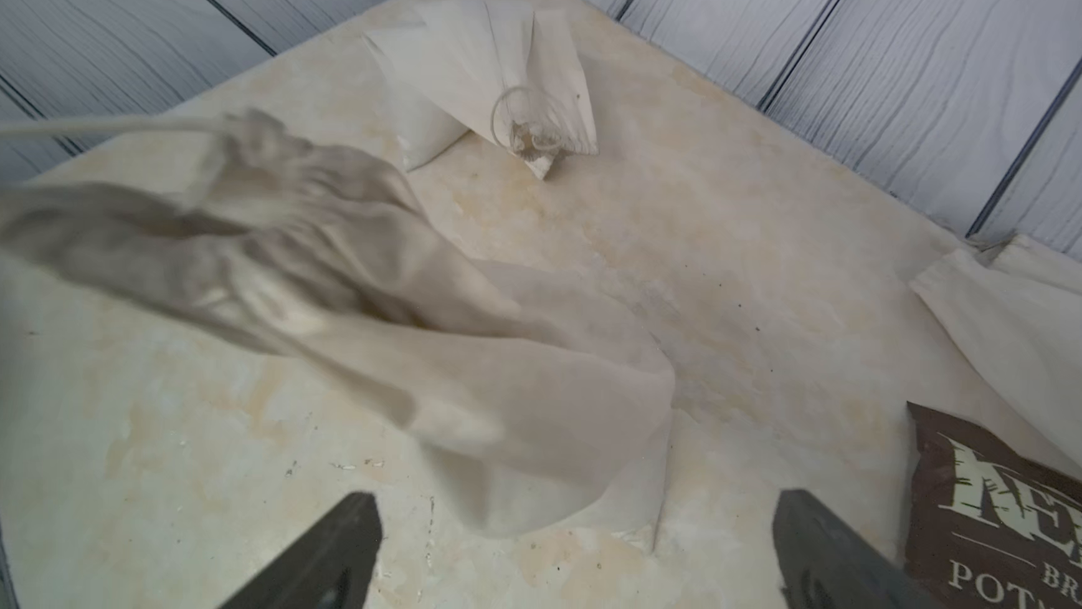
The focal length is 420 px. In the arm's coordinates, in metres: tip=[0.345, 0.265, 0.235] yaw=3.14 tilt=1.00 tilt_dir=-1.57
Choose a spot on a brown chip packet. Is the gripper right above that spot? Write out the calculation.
Brown chip packet: at (1019, 537)
Spot straight below the gripper: (577, 517)
Error right in the image ≈ 0.265 m
Error up in the image ≈ -0.009 m
Image right, in the arm's axes = (cos(yaw), sin(yaw)) = (cos(3.14), sin(3.14)) = (-1.000, 0.002)
Image up, in the arm's axes = (-sin(yaw), cos(yaw)) = (-0.002, -1.000)
Move = error right · image right + error up · image up = 0.265 · (-1.000, 0.002) + (-0.009) · (-0.002, -1.000) = (-0.265, 0.010) m
Goal = tip + move = (0.345, 0.265) + (-0.265, 0.010) = (0.080, 0.275) m
Distance to move = √((-0.265)² + 0.010²) = 0.265 m
Lined up (within 0.02 m)? 0.265 ≥ 0.02, so no
